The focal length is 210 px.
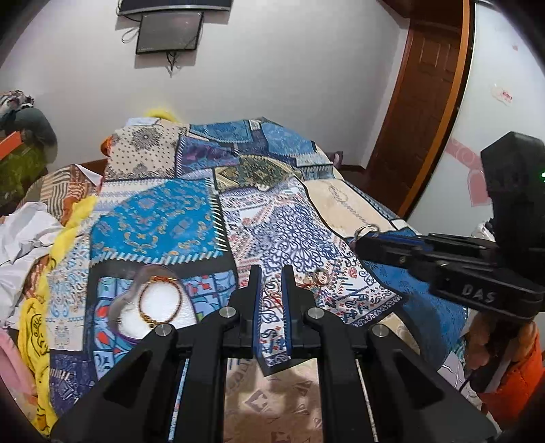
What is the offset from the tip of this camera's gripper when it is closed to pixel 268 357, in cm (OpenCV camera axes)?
(-0.4, 8.2, 1.9)

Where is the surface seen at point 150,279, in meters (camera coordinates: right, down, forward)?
(-0.145, 0.071, 0.210)

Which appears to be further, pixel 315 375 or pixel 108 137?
pixel 108 137

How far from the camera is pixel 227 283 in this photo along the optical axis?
0.249m

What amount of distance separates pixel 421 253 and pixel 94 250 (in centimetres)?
37.3

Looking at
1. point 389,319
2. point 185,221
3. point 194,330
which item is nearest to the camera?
point 194,330

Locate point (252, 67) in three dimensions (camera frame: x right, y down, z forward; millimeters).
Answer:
(-143, -1069, 1184)

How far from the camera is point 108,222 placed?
25.4 centimetres

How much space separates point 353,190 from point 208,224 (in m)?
0.356

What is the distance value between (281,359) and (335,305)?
8.7cm

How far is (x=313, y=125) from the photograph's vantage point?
5.592 ft

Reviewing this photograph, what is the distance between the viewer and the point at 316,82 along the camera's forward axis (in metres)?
1.416

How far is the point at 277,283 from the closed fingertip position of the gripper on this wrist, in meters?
0.097

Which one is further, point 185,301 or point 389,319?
point 185,301

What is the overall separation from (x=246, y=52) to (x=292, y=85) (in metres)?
0.457

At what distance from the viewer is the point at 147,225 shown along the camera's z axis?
29.2 centimetres

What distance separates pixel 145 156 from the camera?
498 mm

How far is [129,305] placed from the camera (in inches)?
6.90

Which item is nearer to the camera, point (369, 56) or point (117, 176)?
point (117, 176)

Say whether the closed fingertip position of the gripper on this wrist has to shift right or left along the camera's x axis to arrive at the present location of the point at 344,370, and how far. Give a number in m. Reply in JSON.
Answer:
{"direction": "right", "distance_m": 0.022}

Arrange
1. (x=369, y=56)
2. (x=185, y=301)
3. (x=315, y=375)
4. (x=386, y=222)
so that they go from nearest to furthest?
(x=315, y=375) → (x=185, y=301) → (x=386, y=222) → (x=369, y=56)

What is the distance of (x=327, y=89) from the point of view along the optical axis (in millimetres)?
1491

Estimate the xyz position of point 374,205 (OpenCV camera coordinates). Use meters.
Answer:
(0.235, -0.033, 0.445)

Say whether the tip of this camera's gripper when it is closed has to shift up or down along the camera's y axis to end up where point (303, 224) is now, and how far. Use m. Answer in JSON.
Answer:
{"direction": "up", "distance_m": 0.028}

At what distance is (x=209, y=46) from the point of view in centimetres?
96.8

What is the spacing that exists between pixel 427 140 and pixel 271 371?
1.971 metres

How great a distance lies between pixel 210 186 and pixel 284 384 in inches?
16.30
